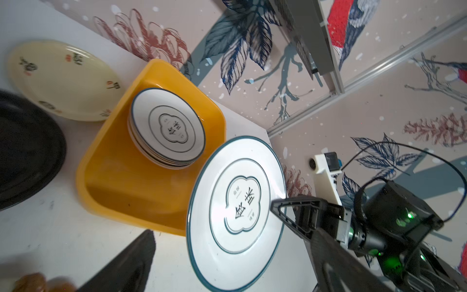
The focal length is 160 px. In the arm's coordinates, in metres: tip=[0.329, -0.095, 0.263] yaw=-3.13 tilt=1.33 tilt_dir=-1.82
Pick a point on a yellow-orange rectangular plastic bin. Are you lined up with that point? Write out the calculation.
Yellow-orange rectangular plastic bin: at (131, 187)
Going straight down, the gripper lands at: (93, 278)
Offset right in the image: about -0.003 m
Offset up in the image: about 0.122 m
Image right, in the arm's axes = (cos(yaw), sin(yaw)) = (cos(-3.13), sin(-3.13)) = (-1.000, -0.012)
Image up, in the arm's axes = (-sin(yaw), cos(yaw)) = (0.012, -1.000)
Move = offset right * image right + offset up * image up = -0.003 * (-1.000, -0.012) + 0.122 * (0.012, -1.000) = (0.004, -0.122) m
Target = tip + move = (0.329, -0.095) + (0.004, -0.122) = (0.333, -0.217) m
Distance to move = sqrt(0.004^2 + (-0.122)^2) = 0.122 m
Lined up (within 0.02 m)? 0.122 >= 0.02, so no
